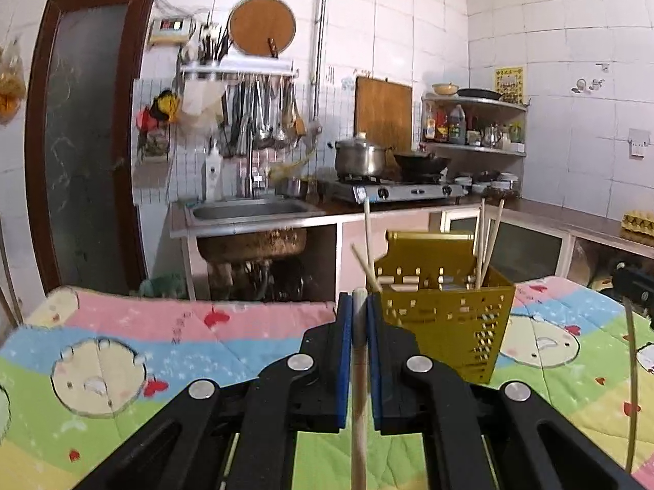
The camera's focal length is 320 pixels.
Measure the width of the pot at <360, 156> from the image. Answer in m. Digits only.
0.2
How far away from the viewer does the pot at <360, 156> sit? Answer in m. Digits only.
1.4
